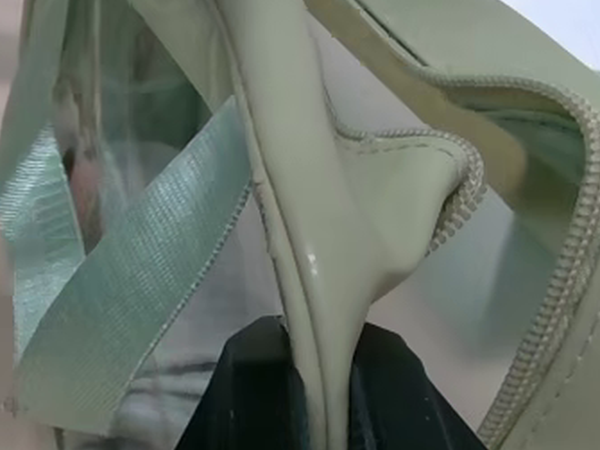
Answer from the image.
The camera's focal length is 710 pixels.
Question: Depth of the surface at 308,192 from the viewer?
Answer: 83 millimetres.

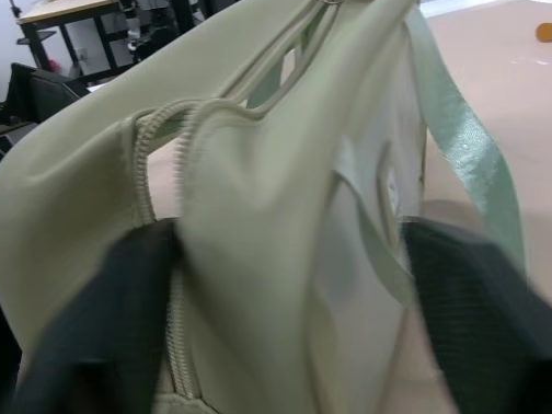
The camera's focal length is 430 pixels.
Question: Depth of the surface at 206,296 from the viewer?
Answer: 88 millimetres.

